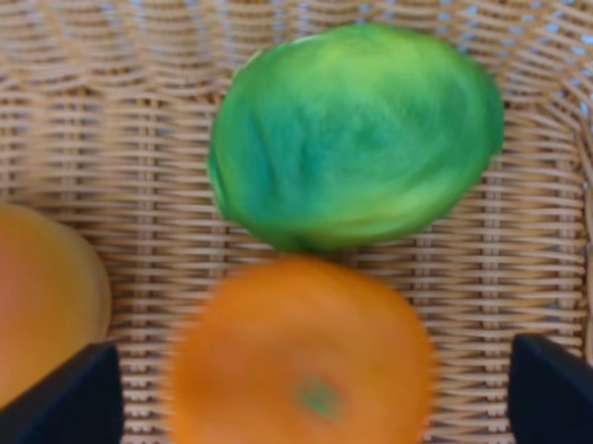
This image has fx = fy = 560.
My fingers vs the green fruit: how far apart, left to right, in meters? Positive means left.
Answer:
-0.011
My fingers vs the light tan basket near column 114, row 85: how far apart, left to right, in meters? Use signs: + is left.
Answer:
0.067
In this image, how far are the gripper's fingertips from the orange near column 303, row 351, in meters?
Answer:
0.021
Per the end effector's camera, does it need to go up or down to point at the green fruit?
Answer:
up
